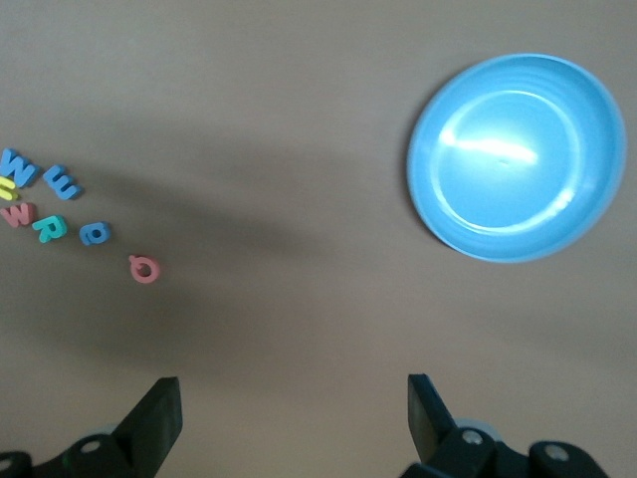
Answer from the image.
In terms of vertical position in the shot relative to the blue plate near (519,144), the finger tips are further down.
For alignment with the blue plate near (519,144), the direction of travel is right.
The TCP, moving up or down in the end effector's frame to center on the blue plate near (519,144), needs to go 5.1 in up.
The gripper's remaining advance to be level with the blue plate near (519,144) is 9.2 in.
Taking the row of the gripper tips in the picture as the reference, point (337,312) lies above it.
